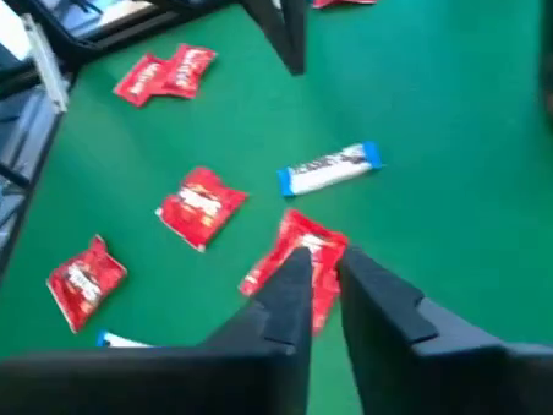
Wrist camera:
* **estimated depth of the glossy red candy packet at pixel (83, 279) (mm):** 394
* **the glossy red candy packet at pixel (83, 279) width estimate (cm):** 7.2
